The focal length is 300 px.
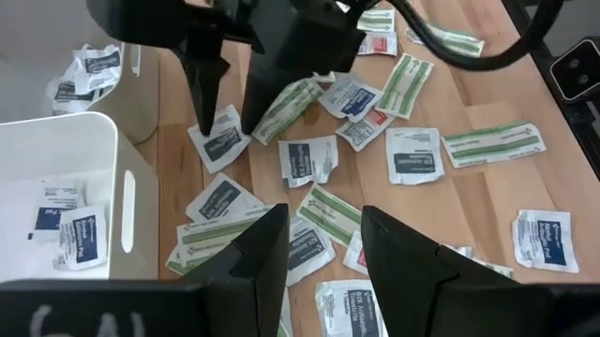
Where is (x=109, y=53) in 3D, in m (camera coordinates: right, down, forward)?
(-0.202, -0.124, 0.316)

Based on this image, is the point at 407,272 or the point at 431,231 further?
the point at 431,231

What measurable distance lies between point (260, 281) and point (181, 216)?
0.751 ft

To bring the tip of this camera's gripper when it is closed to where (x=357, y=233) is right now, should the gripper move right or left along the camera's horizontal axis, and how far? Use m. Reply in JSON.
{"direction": "right", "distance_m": 0.037}

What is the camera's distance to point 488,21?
0.343m

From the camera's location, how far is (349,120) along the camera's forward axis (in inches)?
11.69

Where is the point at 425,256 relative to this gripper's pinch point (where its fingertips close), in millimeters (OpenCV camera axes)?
(18, 0, -41)

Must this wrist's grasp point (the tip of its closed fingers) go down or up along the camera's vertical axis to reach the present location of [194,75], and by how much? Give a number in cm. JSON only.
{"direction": "up", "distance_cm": 8.7}

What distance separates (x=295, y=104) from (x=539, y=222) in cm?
24.4

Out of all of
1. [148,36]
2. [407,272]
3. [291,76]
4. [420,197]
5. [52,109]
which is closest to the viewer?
[407,272]

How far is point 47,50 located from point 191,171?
209 mm

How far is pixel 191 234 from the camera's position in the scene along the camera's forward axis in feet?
0.813

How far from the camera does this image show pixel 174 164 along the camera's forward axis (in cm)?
28.4

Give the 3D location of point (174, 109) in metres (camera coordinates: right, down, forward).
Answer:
(-0.128, -0.063, 0.306)

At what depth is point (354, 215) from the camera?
0.264 m

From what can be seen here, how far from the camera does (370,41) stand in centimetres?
33.2

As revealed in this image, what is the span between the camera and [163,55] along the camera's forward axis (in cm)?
33.0

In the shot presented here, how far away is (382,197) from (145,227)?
19.8 cm

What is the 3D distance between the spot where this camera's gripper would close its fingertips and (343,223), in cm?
15.6

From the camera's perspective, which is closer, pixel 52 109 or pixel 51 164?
pixel 51 164

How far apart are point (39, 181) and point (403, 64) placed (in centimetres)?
37.1

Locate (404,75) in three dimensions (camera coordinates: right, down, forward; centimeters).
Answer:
(10.7, -10.0, 31.6)

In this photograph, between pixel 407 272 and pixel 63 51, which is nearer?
pixel 407 272

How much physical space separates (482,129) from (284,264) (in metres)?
0.278

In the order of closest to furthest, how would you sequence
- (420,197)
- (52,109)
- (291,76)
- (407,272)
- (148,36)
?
(407,272) → (148,36) → (291,76) → (420,197) → (52,109)

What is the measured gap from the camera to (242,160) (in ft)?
0.935

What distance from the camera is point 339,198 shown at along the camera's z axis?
0.267 metres
